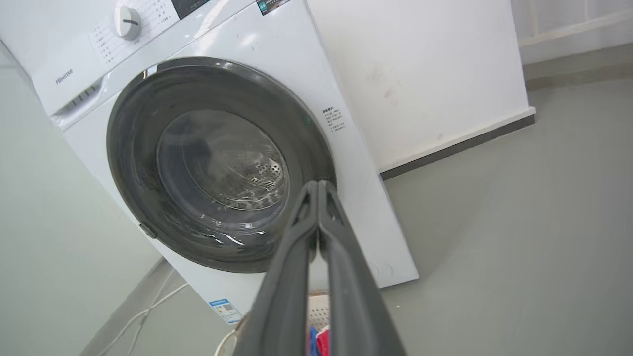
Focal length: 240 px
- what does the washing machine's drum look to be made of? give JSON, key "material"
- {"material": "metal"}
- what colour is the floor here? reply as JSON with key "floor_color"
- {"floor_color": "grey"}
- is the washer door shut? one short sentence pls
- Yes, the washer door is shut.
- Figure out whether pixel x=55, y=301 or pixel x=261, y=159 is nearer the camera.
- pixel x=261, y=159
